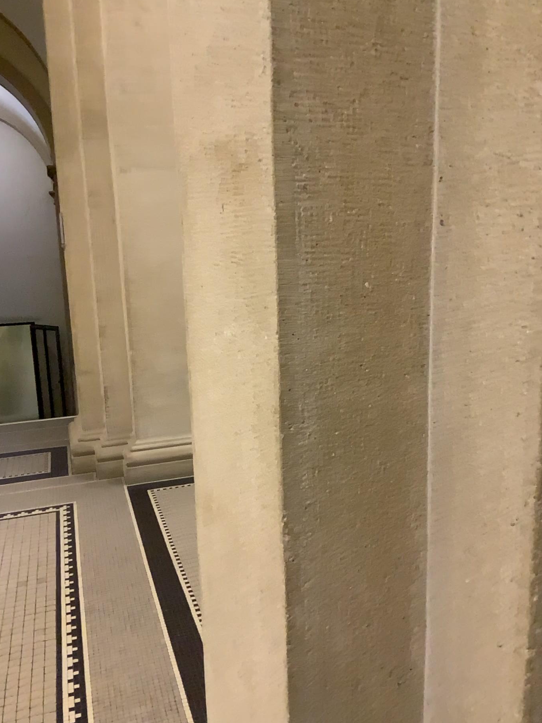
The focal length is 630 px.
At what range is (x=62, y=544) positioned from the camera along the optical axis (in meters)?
3.41

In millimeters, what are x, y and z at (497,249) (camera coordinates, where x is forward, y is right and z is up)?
(598, 214, 106)

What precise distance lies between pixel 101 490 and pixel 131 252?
1.58m

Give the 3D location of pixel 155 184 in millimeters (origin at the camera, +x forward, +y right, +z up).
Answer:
(4060, -745, 1141)

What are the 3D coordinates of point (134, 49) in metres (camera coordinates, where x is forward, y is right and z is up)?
(3.88, -0.84, 1.92)

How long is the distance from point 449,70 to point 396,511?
19.2 inches

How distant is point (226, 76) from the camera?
2.47 ft

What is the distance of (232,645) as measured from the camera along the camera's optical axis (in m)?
1.01

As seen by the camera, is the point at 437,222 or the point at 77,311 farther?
the point at 77,311

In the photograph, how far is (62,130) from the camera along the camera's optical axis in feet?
13.4

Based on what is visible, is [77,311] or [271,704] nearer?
[271,704]

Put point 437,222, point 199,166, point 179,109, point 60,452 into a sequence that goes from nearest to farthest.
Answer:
point 437,222 → point 199,166 → point 179,109 → point 60,452

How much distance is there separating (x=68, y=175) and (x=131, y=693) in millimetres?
3141

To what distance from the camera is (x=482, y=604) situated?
674mm

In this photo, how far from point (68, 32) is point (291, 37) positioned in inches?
156

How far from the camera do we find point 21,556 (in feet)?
10.8

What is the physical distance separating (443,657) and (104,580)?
2573mm

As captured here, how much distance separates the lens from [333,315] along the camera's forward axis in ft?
2.25

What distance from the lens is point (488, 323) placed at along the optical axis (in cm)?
62

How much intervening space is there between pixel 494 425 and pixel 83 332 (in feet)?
13.2

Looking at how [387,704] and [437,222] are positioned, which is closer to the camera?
[437,222]

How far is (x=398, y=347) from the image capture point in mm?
718

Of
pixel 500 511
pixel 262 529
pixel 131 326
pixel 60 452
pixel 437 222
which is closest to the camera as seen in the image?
pixel 500 511
